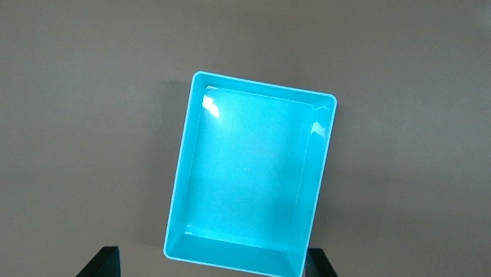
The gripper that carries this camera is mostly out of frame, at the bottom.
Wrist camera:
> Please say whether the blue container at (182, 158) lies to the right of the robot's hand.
Nope
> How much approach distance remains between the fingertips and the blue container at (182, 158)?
15.2 in
